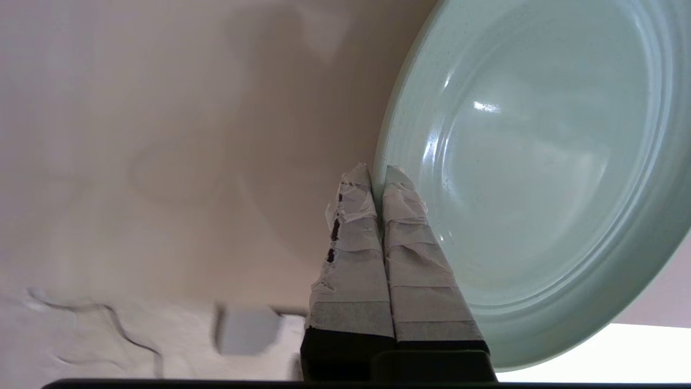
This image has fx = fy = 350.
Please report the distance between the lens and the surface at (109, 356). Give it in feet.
4.2
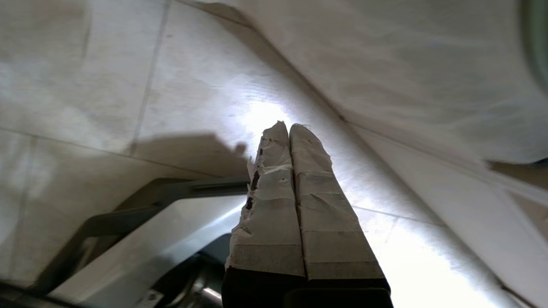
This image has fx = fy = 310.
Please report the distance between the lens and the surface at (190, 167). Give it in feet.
2.2
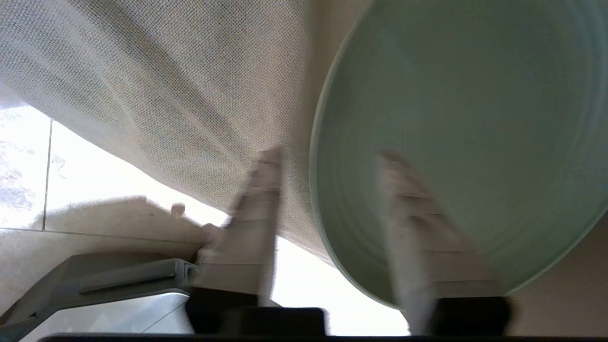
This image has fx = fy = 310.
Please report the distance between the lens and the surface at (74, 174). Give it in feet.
1.8
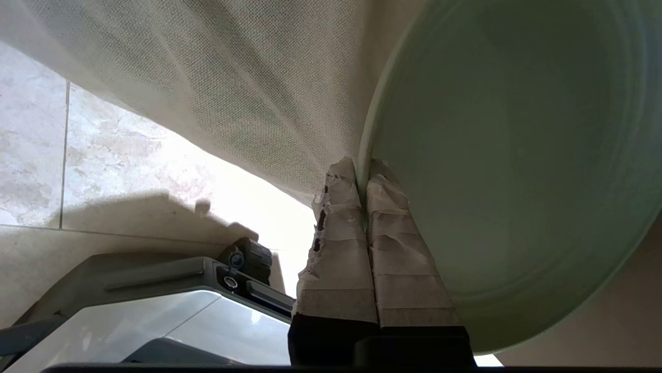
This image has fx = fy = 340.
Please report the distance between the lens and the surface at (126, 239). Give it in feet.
2.0
